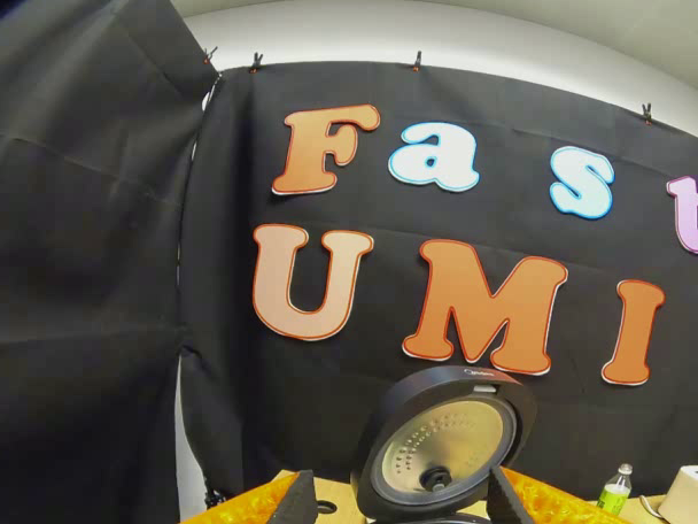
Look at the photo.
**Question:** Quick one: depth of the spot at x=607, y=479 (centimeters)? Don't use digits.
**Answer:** Sixty-two centimetres.

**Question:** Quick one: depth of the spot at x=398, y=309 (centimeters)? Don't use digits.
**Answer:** Eighty-four centimetres.

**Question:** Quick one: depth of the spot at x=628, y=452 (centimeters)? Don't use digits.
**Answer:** Sixty-three centimetres.

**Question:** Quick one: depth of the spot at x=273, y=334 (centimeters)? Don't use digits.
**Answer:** Ninety-two centimetres.

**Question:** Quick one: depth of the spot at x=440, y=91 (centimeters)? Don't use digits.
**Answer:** Ninety-six centimetres.

